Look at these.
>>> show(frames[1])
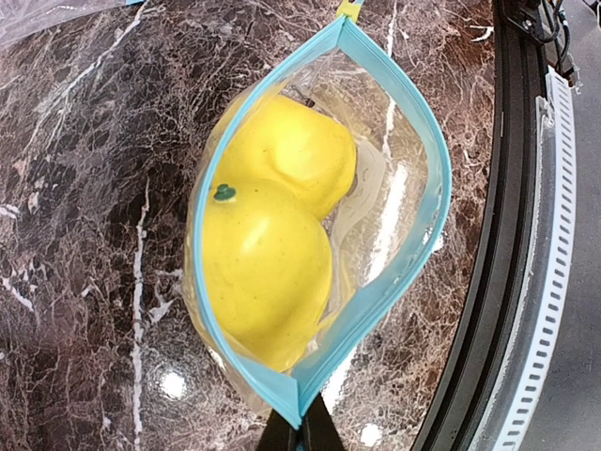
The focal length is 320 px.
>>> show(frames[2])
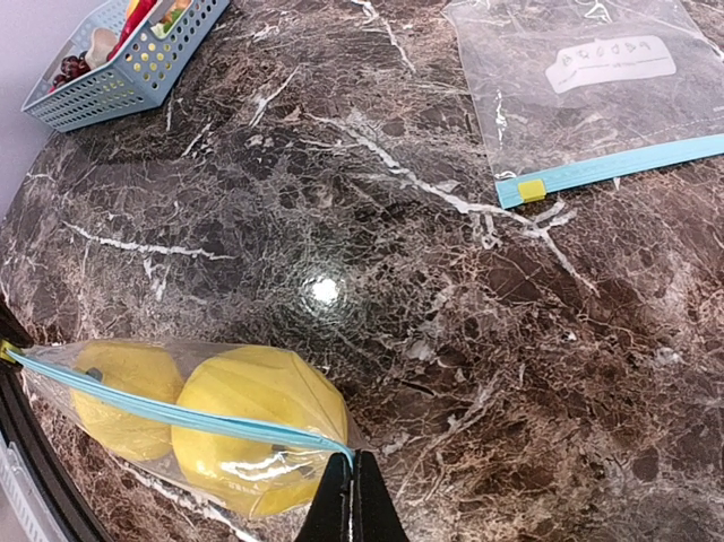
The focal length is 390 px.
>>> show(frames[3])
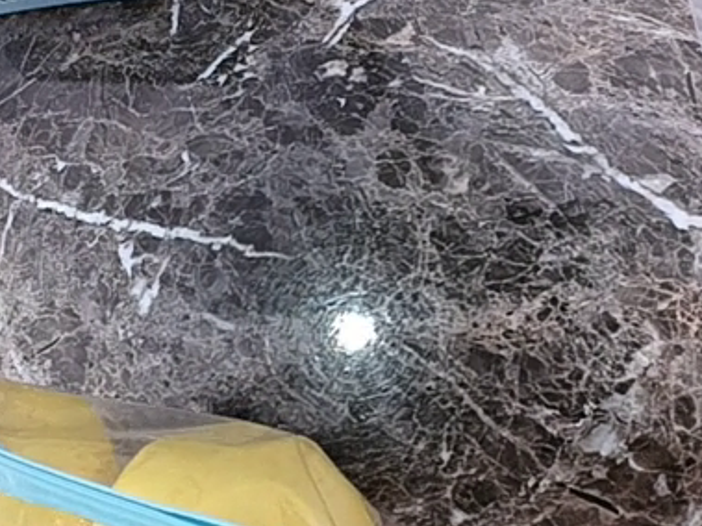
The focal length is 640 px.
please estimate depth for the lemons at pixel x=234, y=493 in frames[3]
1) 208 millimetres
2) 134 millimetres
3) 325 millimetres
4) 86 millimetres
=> 2) 134 millimetres
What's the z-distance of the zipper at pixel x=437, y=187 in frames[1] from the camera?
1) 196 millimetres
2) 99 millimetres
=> 2) 99 millimetres
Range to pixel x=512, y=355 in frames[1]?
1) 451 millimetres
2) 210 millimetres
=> 2) 210 millimetres
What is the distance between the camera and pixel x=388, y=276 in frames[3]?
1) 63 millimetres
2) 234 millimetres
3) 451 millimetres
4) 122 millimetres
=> 2) 234 millimetres
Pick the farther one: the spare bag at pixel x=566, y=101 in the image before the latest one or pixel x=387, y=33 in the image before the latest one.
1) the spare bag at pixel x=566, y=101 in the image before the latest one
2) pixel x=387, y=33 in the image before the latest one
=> 2) pixel x=387, y=33 in the image before the latest one
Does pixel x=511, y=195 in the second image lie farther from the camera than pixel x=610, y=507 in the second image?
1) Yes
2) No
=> 1) Yes
